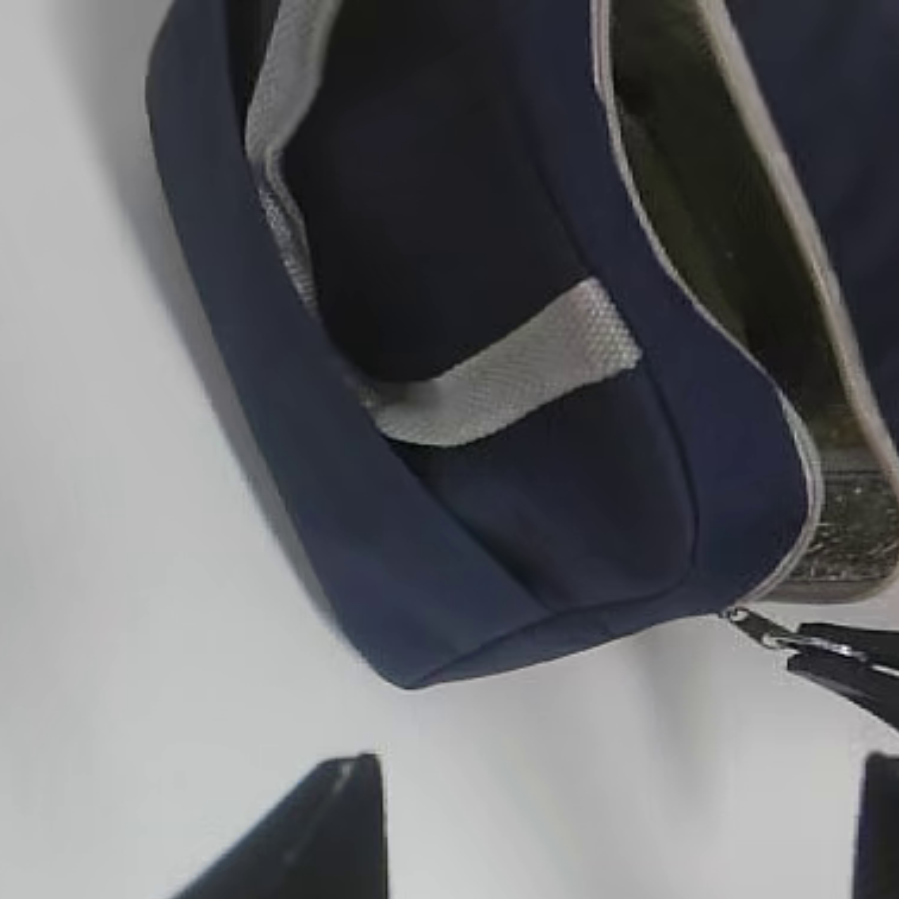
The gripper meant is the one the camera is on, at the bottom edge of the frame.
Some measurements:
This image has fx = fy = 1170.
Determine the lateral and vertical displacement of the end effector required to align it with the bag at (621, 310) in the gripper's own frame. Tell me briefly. Shift 5 mm right and 30 mm up.
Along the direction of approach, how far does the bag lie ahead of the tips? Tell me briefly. Something like 152 mm.
